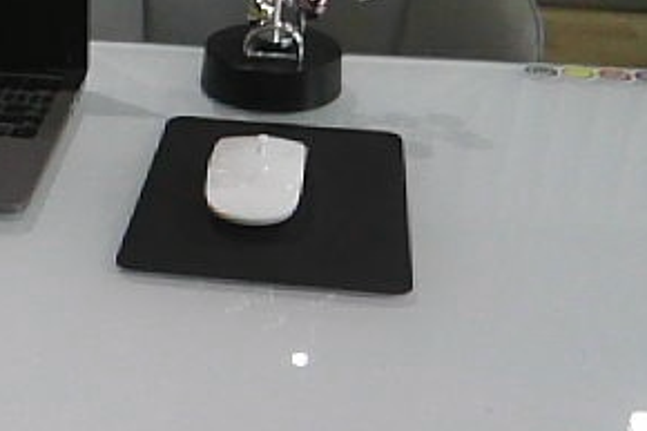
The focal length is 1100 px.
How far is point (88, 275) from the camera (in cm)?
60.2
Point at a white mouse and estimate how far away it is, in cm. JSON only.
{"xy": [253, 170], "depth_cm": 66.3}
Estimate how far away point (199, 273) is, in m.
0.60
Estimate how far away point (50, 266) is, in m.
0.61
